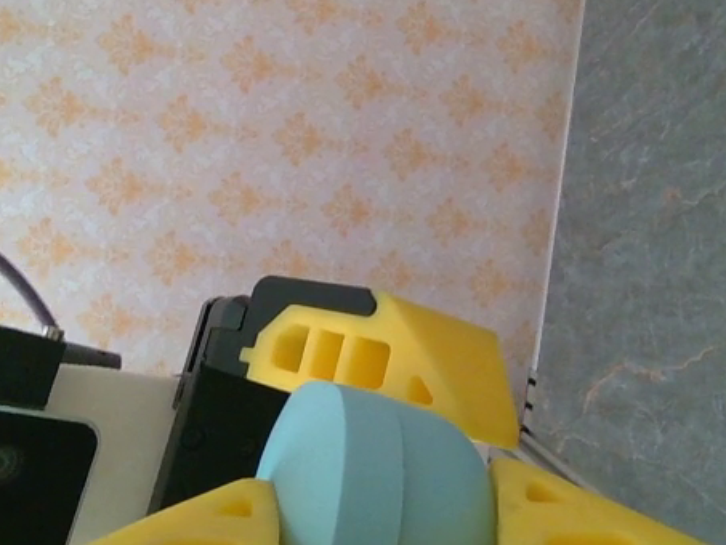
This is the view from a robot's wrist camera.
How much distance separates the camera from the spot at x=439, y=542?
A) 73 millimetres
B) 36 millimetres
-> A
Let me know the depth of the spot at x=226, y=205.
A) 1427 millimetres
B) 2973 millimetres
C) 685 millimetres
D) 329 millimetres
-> C
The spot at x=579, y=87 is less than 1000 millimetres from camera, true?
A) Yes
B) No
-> A
